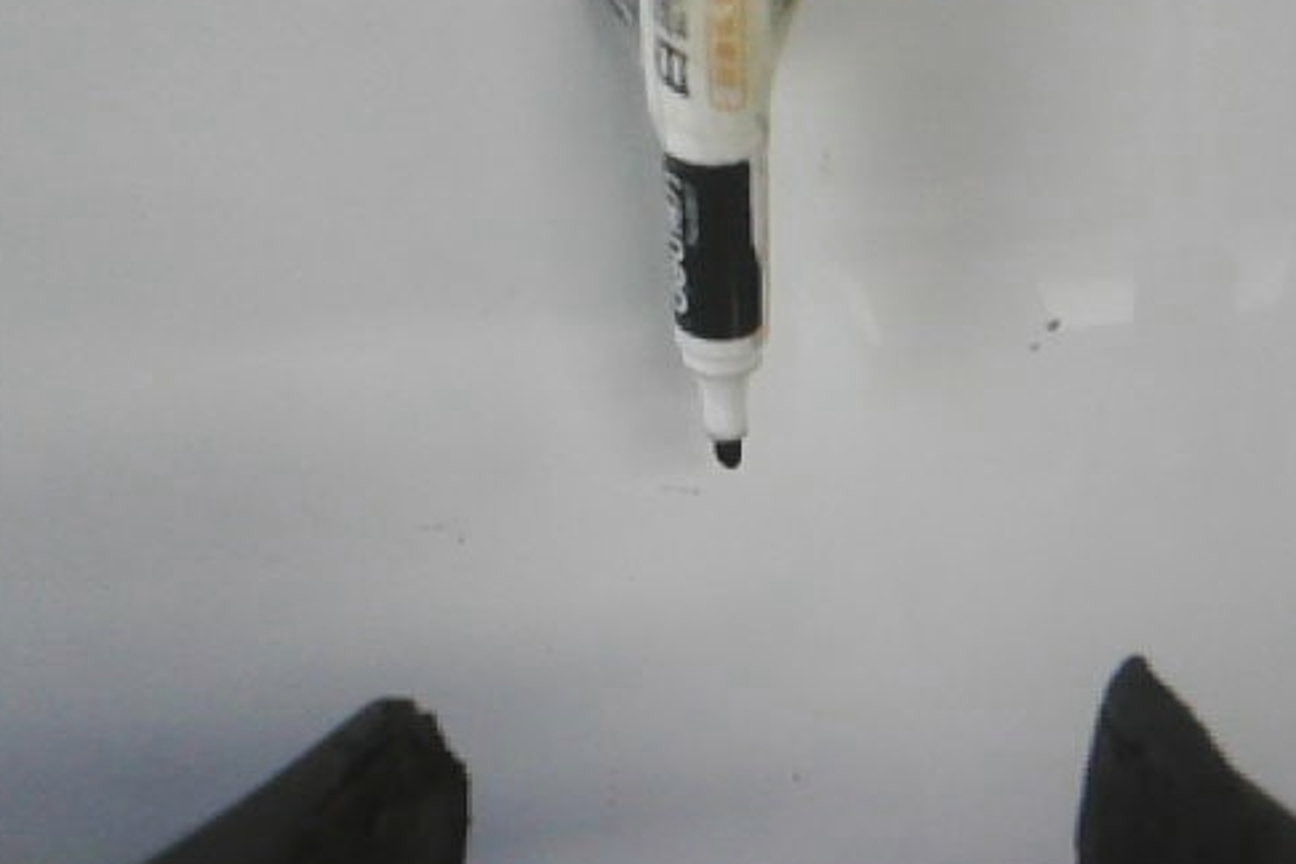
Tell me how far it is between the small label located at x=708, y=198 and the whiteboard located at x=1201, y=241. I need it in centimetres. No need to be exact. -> 9 cm
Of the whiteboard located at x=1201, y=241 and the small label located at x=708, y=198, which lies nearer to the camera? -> the small label
